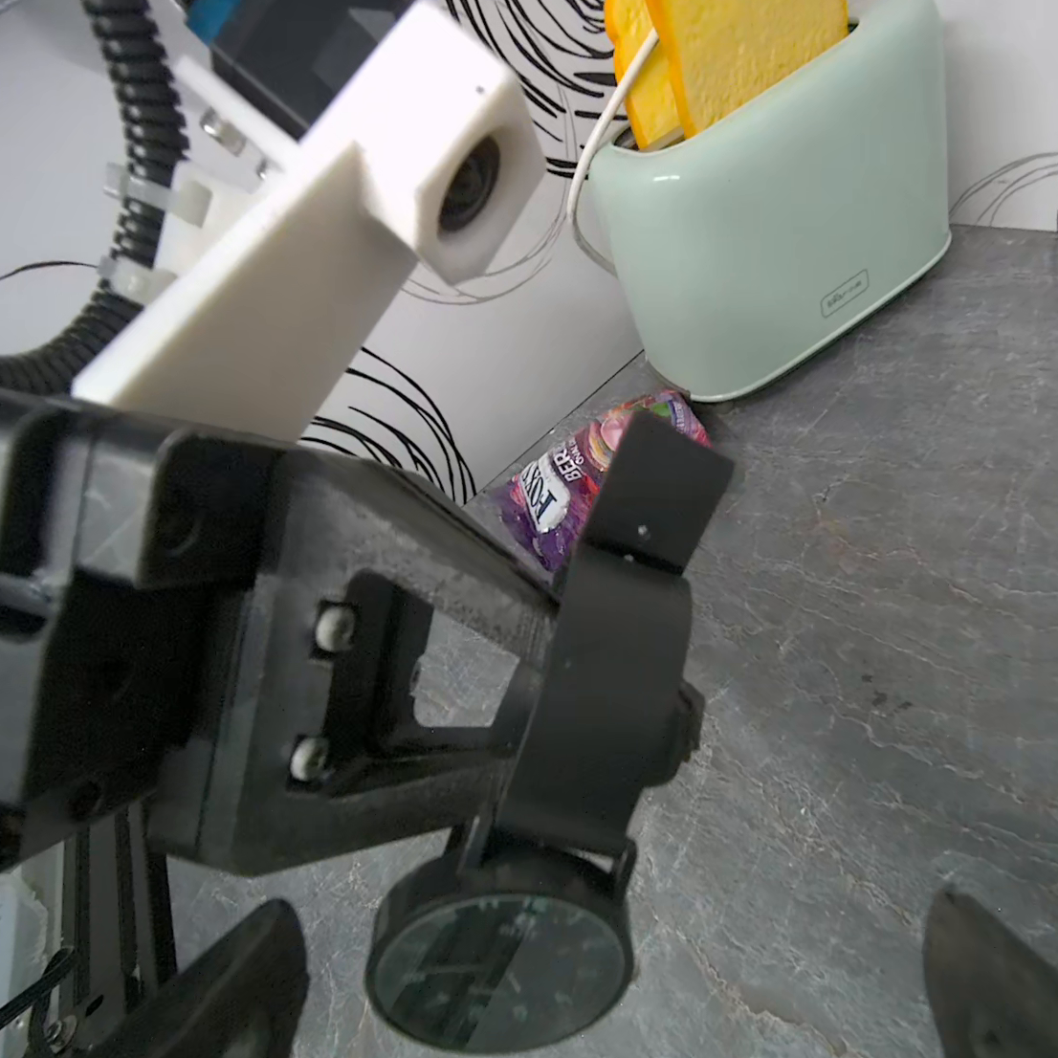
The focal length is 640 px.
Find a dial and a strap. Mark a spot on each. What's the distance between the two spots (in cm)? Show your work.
Dial: at (499, 968), depth ≈ 9.6 cm
Strap: at (609, 675), depth ≈ 9.5 cm
Offset across the image ≈ 4.4 cm
Depth offset = 9.6 - 9.5 = 0.1 cm
Total distance = sqrt(offset across the image^2 + depth offset^2) = sqrt(4.4^2 + 0.1^2) = 4.4 cm
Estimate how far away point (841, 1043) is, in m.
0.223
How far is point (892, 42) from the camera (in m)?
0.366
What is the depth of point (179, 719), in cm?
10.2
